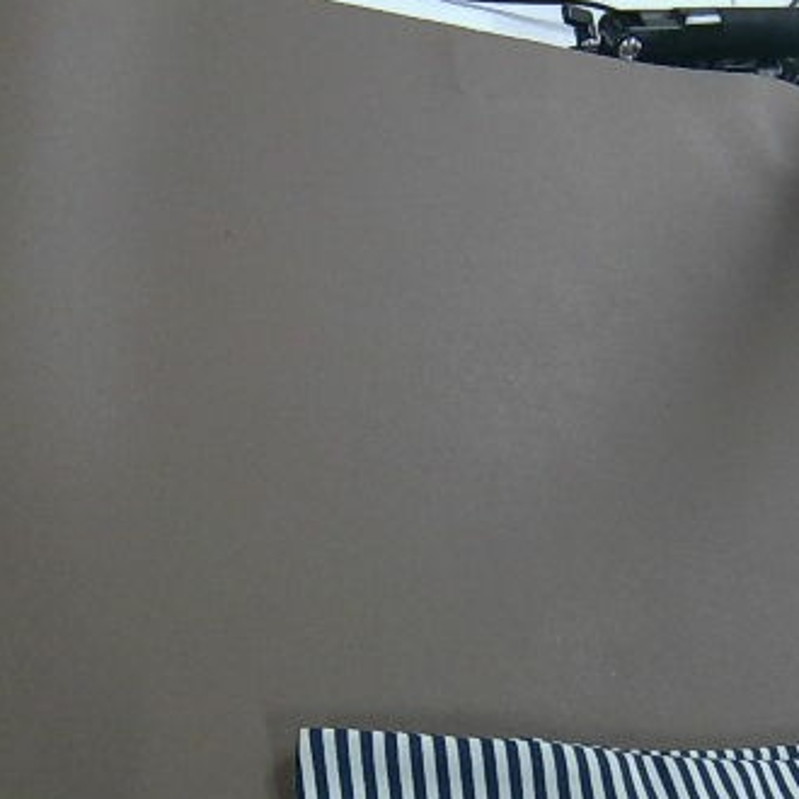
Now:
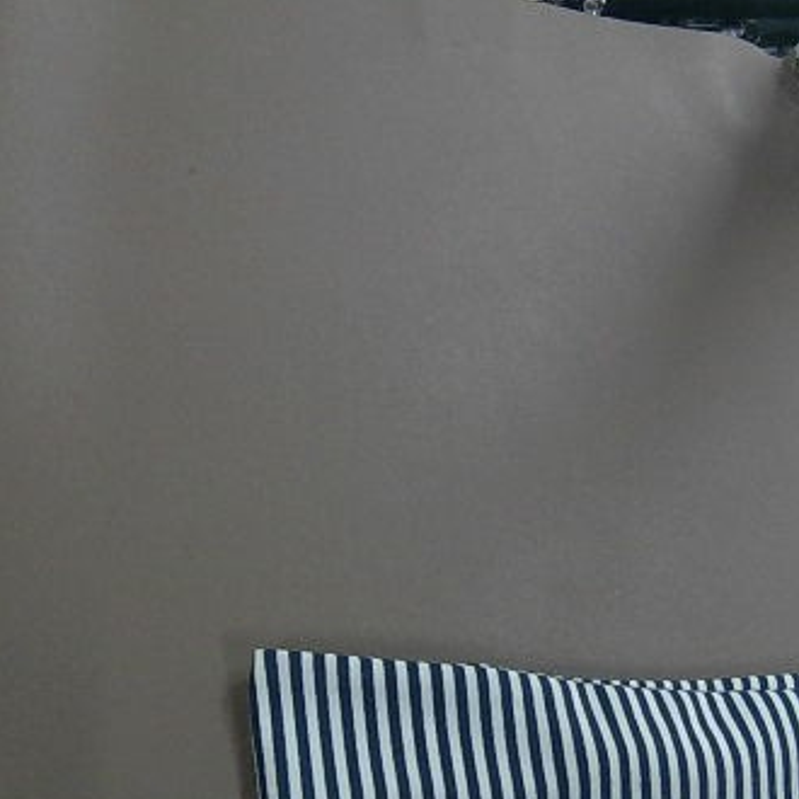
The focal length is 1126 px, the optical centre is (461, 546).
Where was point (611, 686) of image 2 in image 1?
[670, 757]
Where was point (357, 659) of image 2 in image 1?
[405, 736]
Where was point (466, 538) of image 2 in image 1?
[514, 604]
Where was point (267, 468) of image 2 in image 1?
[309, 537]
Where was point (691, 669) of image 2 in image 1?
[753, 736]
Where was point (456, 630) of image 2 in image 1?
[506, 699]
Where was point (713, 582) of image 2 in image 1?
[772, 642]
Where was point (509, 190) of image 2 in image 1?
[550, 242]
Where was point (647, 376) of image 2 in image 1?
[697, 429]
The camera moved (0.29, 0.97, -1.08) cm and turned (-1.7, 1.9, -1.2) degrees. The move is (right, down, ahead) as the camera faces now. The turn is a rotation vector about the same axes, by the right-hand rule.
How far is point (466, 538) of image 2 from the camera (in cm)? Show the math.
Match in image 1: (514, 604)
Lens distortion: small
Corrected for the turn = (514, 604) rotated by (1.7, -1.9, 1.2) degrees = (476, 571)
Disparity in y = 571 - 538 = 33 px
Pixels from centre = 571 - 546 = 25 px
Depth = (focal length · move down - pixels from centre · move ahead) / disparity = (1126 · 0.97 - 25 · (-1.08)) / 33 = (1092.22 - (-27)) / 33 = 1119.22 / 33 = 33.9 cm
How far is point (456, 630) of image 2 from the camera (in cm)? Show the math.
Match in image 1: (506, 699)
Lens distortion: small
Corrected for the turn = (506, 699) rotated by (1.7, -1.9, 1.2) degrees = (466, 666)
Disparity in y = 666 - 630 = 36 px
Pixels from centre = 666 - 546 = 120 px
Depth = (focal length · move down - pixels from centre · move ahead) / disparity = (1126 · 0.97 - 120 · (-1.08)) / 36 = (1092.22 - (-129.6)) / 36 = 1221.82 / 36 = 33.9 cm
